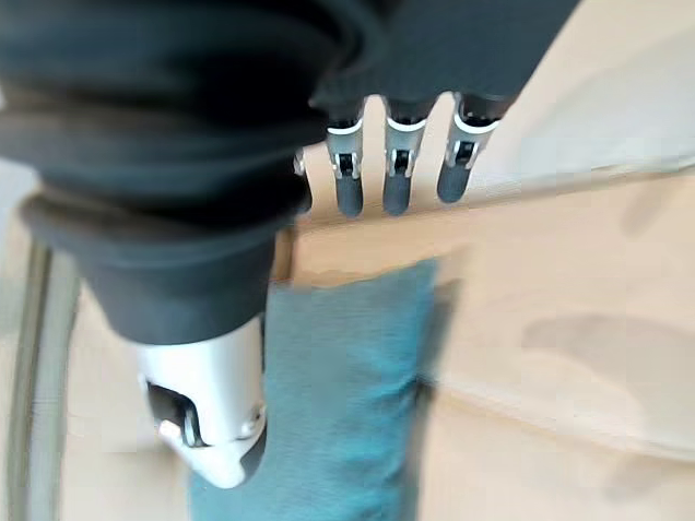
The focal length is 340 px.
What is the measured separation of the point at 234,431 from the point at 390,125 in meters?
0.11

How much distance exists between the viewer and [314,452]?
321 mm

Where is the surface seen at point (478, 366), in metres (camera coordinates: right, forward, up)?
(0.114, 0.304, -0.093)

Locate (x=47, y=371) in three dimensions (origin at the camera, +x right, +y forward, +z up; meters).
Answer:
(-0.474, 0.516, -0.176)

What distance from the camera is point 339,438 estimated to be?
1.044ft

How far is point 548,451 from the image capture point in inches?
10.32

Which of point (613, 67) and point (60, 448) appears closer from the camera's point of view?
point (613, 67)

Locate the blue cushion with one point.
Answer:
(341,392)

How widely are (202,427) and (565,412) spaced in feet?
0.91

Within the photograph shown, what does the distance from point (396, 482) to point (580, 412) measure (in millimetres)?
171

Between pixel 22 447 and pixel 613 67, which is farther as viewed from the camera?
pixel 22 447

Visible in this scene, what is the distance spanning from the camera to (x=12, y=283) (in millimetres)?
508

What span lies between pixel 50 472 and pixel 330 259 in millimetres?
555

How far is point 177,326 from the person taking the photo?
2.31 inches

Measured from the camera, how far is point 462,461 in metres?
0.30

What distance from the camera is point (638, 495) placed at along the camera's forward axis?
224 mm

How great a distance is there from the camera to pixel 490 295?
310mm

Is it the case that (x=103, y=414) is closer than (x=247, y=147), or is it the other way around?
(x=247, y=147)
